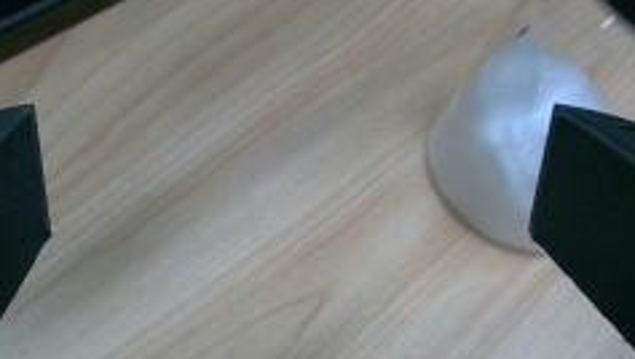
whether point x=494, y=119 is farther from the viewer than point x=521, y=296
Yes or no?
no

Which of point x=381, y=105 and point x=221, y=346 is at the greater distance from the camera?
point x=381, y=105

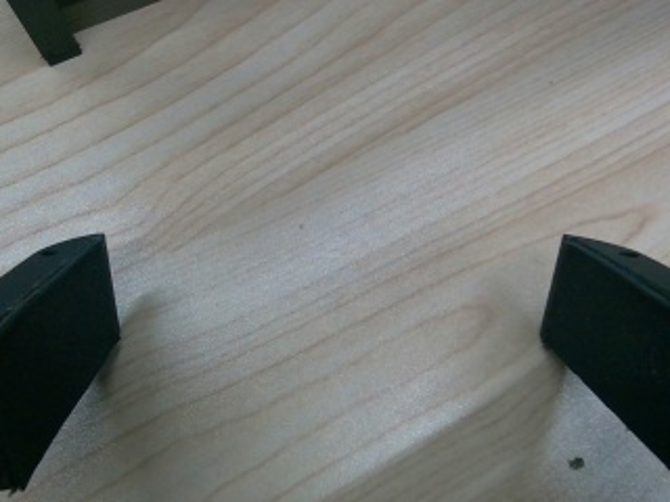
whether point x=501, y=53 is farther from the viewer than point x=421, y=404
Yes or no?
yes

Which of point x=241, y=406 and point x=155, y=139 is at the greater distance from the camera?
point x=155, y=139

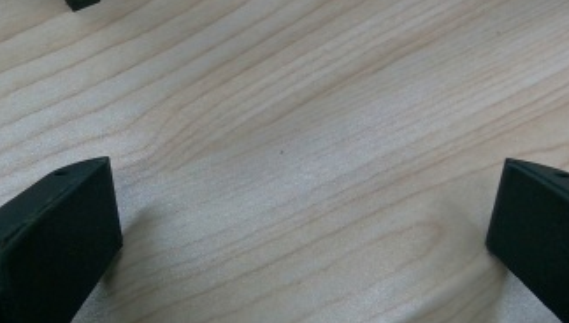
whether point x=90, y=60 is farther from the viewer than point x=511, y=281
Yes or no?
yes

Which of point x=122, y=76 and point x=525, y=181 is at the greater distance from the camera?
point x=122, y=76

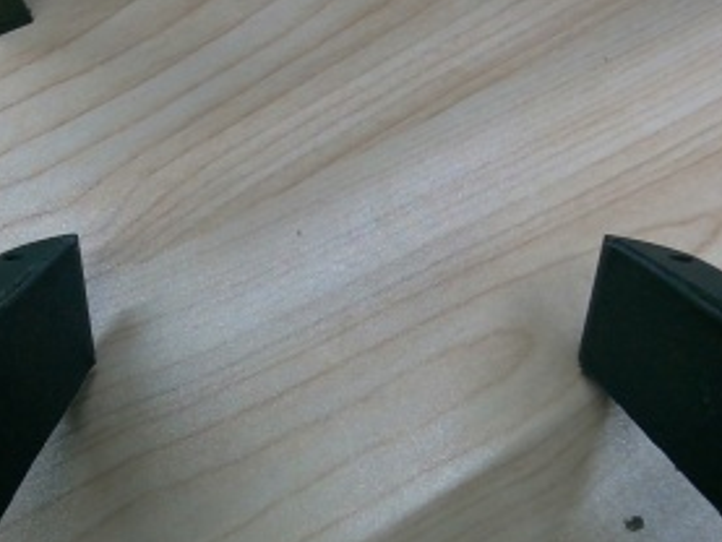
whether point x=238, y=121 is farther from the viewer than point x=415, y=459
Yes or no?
yes

